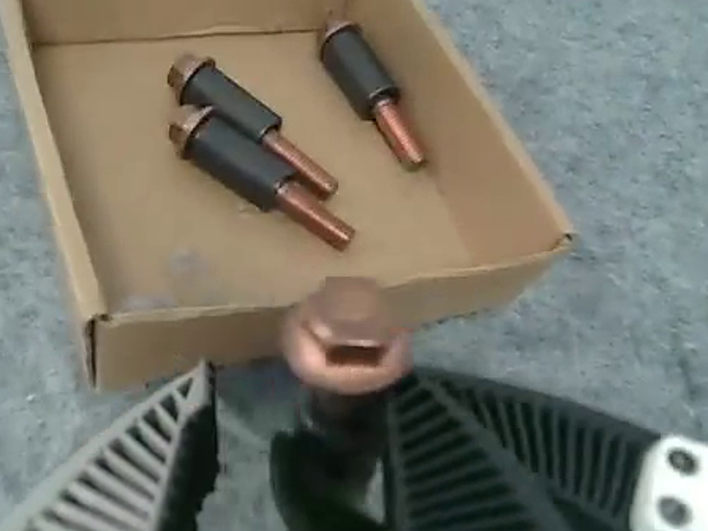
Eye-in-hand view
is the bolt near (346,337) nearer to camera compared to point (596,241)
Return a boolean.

True

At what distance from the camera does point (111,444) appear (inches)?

About 4.2in.

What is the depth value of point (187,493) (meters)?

About 0.103m.

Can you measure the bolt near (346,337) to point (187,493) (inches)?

About 1.4in.

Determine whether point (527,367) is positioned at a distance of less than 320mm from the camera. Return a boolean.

True

